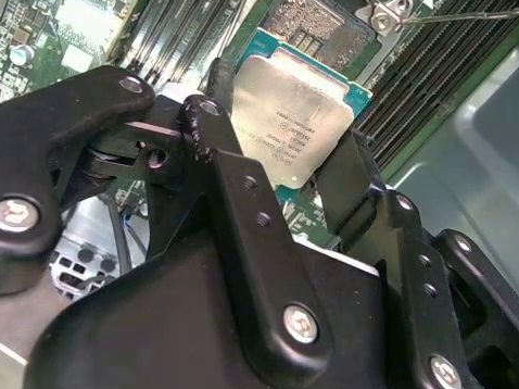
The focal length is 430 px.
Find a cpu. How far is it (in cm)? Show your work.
Pixel: (295, 112)
Edges: (234, 85), (335, 146)
Size in the image = √((335 − 234)² + (146 − 85)²) = 118 px
Physical size ≈ 4.1 cm
Depth = focal length × physical size / size in the image = 430 × 4.1 / 118 = 14.9 cm
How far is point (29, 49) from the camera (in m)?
0.223
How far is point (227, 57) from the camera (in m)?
0.223
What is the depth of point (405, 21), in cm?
21.3
